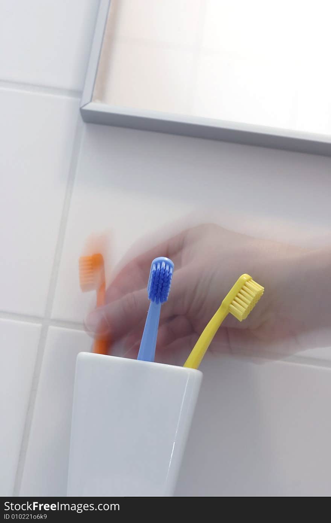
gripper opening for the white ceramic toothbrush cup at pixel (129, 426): 7 centimeters.
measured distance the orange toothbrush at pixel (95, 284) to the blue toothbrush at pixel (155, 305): 9 centimeters.
